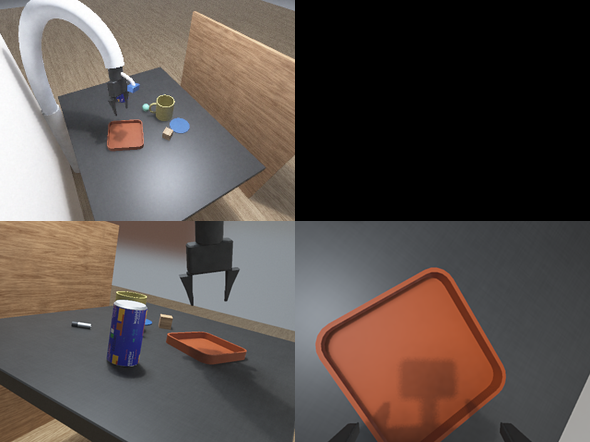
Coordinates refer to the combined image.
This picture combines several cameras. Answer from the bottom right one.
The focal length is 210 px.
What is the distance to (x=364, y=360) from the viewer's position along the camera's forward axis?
220 millimetres

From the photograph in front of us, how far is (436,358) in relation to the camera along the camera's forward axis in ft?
0.81

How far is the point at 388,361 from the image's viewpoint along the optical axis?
22.9 centimetres

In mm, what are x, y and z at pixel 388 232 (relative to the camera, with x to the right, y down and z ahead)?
(-62, -112, 241)

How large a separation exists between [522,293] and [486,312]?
0.06m

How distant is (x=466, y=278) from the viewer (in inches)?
10.69

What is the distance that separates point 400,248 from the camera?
24.5 centimetres

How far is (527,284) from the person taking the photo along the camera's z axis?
0.994 ft

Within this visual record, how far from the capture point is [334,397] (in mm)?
210

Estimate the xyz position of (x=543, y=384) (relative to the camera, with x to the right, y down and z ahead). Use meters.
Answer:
(0.141, 0.074, 0.302)

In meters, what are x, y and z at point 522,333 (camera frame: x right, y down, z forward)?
(0.108, 0.004, 0.295)

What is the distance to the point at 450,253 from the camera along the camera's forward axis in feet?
0.87

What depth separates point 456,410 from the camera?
0.25m
